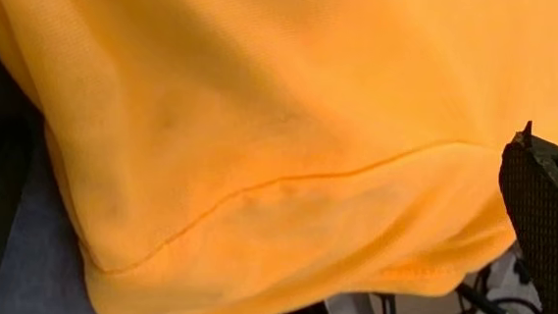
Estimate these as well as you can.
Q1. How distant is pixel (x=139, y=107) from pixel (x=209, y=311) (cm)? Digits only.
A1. 6.3

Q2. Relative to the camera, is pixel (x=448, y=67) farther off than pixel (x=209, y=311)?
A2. Yes.

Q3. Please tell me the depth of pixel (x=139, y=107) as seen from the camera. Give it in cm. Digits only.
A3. 12.0

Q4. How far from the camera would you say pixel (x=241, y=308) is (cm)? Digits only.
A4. 16.9

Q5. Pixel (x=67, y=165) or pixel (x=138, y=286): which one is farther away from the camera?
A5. pixel (x=138, y=286)

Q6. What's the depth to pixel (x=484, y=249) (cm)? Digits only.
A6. 24.0

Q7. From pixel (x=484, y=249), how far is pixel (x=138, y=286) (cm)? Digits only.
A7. 14.7

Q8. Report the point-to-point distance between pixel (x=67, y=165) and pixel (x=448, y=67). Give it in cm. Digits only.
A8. 11.9

